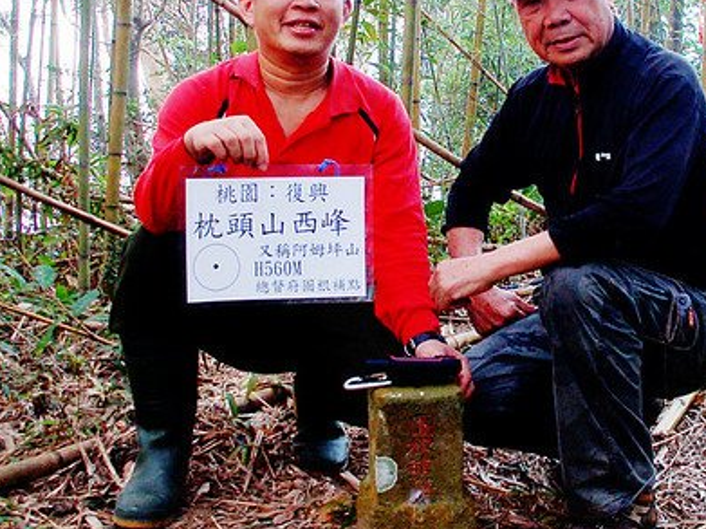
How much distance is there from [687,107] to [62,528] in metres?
1.58

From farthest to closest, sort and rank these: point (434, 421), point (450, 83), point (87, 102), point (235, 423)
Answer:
point (450, 83), point (87, 102), point (235, 423), point (434, 421)

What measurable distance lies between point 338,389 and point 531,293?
2.02 feet

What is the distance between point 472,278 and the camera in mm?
1778

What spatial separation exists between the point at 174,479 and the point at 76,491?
0.23m

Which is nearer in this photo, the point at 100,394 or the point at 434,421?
the point at 434,421

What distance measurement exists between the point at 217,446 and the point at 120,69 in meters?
1.12

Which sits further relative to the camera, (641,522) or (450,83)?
(450,83)

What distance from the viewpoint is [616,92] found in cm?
176

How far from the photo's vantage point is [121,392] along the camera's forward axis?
89.6 inches

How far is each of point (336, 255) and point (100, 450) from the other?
0.73 m

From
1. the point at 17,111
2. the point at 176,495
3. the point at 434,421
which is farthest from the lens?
the point at 17,111

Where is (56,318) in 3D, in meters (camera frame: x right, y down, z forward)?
(-0.82, 0.14, 2.42)

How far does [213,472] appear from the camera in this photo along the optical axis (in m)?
2.04

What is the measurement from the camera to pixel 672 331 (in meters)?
1.68

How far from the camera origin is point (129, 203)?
2.85m

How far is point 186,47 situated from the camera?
5.98 m

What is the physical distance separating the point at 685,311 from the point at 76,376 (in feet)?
5.29

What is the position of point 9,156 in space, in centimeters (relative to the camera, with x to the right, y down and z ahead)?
(-107, -35, 272)

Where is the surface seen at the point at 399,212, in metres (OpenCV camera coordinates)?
(0.11, -0.12, 1.88)

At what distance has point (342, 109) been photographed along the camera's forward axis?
6.07 feet

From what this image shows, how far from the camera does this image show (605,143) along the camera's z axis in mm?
1780

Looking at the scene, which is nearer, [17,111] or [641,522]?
[641,522]
